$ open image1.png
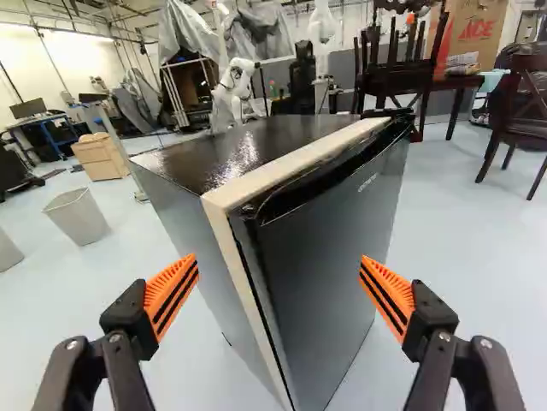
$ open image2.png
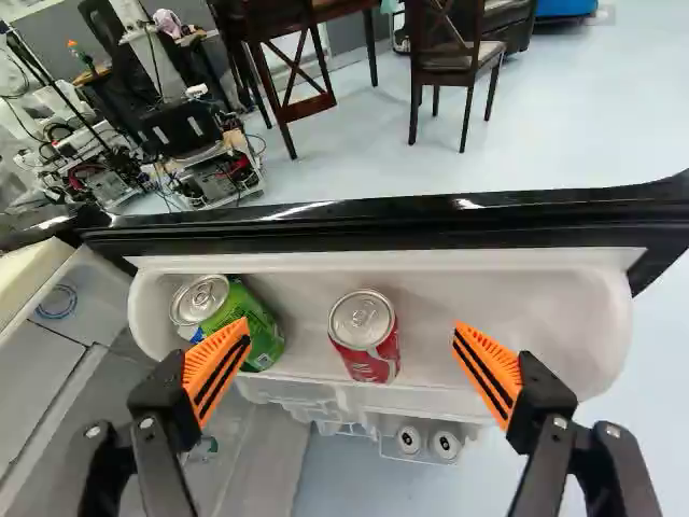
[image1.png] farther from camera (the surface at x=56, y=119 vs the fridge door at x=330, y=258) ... The surface at x=56, y=119
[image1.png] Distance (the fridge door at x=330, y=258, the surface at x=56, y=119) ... 6915 mm
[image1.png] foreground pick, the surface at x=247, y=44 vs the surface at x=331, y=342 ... The surface at x=331, y=342
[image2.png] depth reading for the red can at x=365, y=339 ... 191 mm
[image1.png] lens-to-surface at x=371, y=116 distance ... 462 mm
